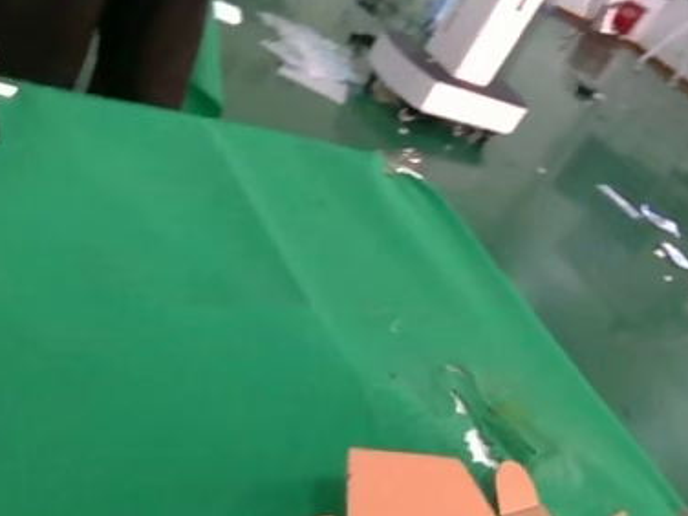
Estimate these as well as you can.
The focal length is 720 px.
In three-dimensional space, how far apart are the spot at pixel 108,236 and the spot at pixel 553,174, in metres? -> about 3.239m
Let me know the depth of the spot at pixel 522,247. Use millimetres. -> about 2763mm
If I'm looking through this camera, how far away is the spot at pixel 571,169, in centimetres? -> about 371.1cm
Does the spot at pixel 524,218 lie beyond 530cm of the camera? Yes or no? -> no
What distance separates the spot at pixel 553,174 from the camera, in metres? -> about 3.519m
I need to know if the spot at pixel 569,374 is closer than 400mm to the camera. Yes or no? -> no
